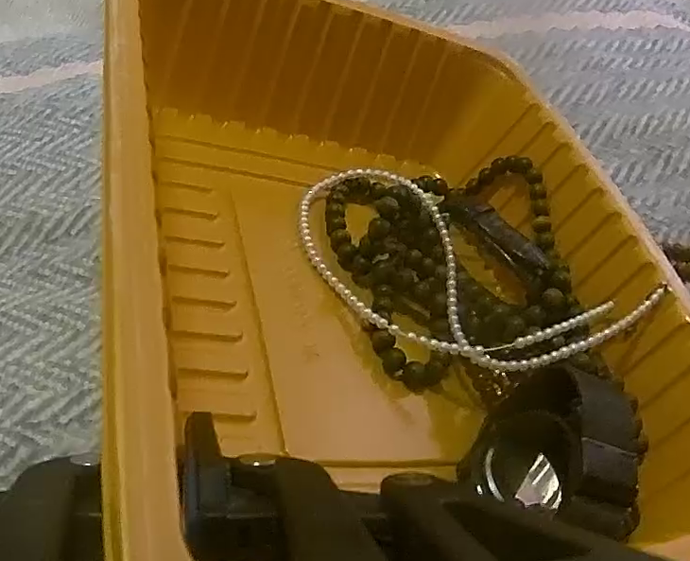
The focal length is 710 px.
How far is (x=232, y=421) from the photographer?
20.1 cm

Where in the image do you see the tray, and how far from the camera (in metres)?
(118, 223), 0.156 metres

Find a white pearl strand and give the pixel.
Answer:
(452,278)

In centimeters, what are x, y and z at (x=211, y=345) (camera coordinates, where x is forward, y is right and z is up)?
(21.6, -4.1, -2.0)

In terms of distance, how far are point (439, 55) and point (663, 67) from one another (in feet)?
0.60

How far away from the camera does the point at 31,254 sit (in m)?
0.28

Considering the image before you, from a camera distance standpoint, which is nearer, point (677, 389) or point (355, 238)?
point (677, 389)

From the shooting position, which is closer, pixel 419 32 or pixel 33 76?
pixel 419 32

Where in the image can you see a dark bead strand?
(392,244)

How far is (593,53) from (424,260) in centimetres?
22.6

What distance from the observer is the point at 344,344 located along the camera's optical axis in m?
0.25

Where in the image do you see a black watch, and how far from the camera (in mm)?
(561, 452), 200 mm

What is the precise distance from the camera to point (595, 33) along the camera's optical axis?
0.42 metres

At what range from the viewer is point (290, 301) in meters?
0.25

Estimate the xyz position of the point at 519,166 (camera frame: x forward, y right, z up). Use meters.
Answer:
(0.311, 0.080, 0.050)

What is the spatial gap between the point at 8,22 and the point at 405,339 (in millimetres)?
361

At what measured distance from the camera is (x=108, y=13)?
22.1cm

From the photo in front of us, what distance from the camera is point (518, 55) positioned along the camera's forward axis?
0.40 m

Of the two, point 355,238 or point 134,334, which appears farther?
point 355,238

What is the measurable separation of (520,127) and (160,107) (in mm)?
167

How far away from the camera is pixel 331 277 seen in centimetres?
26.1
